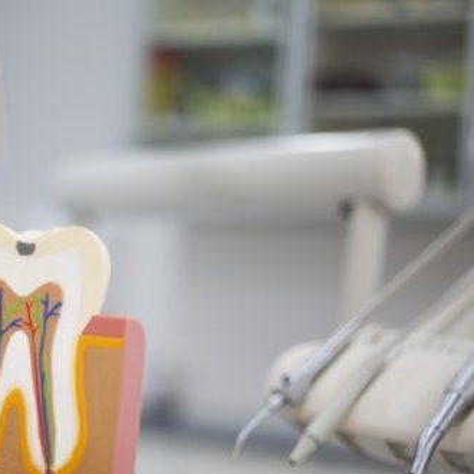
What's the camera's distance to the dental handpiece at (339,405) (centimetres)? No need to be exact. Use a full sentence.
The camera is separated from the dental handpiece at (339,405) by 122 centimetres.
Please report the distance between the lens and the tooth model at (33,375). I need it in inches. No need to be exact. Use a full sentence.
Measured from the camera, the tooth model at (33,375) is 44 inches away.
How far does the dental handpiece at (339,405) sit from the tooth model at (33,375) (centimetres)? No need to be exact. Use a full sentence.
As the crow flies, the tooth model at (33,375) to the dental handpiece at (339,405) is 22 centimetres.
